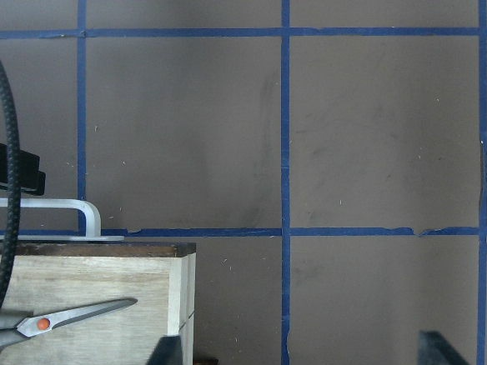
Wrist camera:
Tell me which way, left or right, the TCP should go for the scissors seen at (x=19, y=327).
left
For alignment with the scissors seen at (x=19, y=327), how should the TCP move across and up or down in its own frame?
left: 23.4 cm / down: 7.3 cm
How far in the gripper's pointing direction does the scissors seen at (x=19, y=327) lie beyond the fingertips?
17.2 cm
